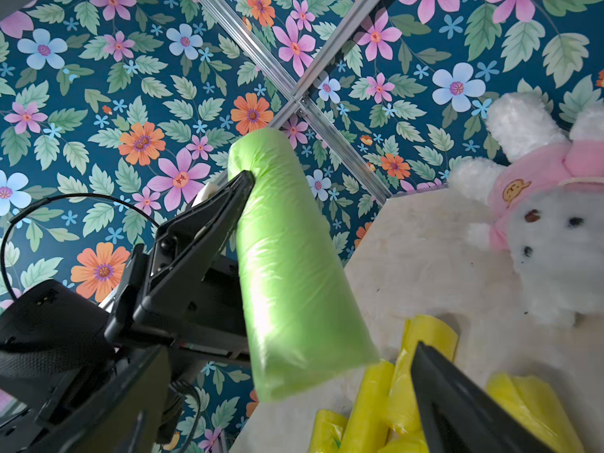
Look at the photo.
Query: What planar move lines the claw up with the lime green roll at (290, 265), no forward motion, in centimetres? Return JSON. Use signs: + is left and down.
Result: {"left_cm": 0.2, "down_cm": -2.0}
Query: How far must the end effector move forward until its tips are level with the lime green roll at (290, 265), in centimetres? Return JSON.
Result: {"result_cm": 2.6}
